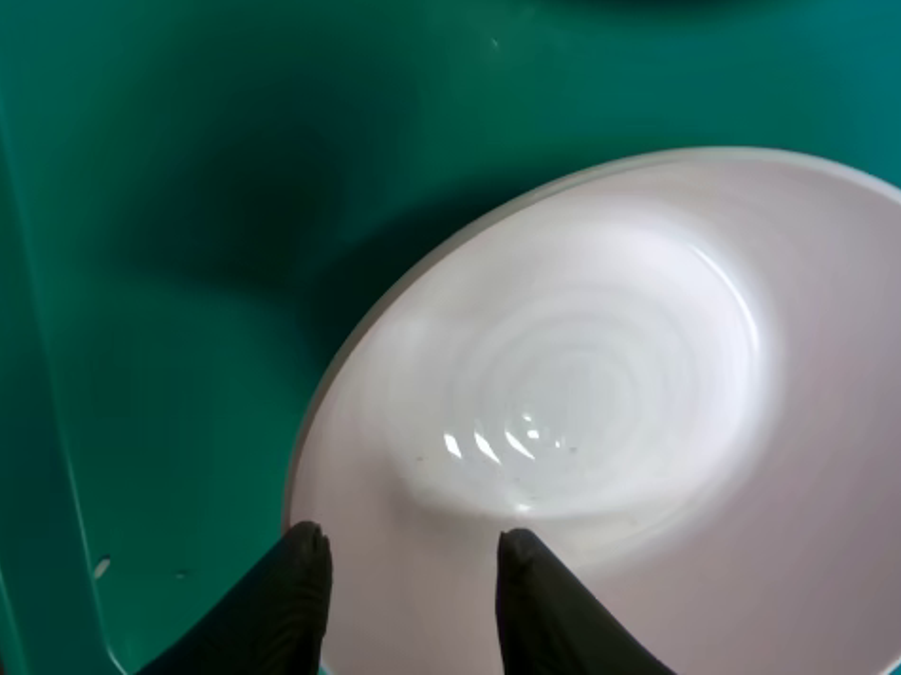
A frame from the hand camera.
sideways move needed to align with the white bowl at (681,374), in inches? 2.4 to the right
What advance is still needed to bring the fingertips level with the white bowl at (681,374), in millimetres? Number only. 53
